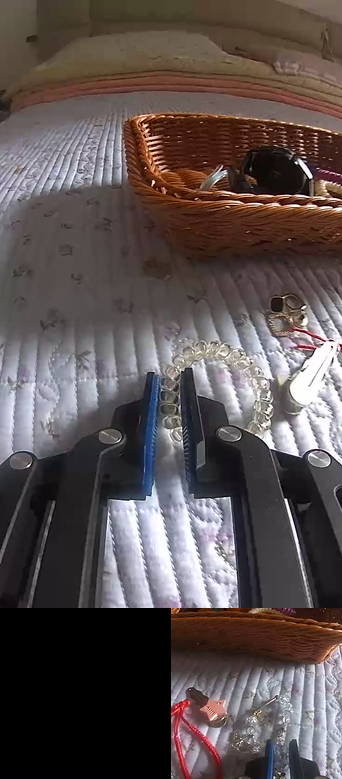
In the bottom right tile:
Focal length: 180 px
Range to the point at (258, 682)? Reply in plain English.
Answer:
The camera sees the point at (258, 682) at a depth of 17.8 cm.
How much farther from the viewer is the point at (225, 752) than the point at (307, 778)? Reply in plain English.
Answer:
The extra depth of the point at (225, 752) over the point at (307, 778) is 5.5 cm.
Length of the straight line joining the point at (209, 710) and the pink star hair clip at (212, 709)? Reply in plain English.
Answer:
As the crow flies, the point at (209, 710) to the pink star hair clip at (212, 709) is 0.3 cm.
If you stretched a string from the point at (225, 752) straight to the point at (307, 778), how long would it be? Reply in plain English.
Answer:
The segment joining the point at (225, 752) and the point at (307, 778) has a length of 7.3 cm.
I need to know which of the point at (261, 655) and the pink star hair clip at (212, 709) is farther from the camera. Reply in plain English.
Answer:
For the point at (261, 655) versus the pink star hair clip at (212, 709), the deeper object is the point at (261, 655).
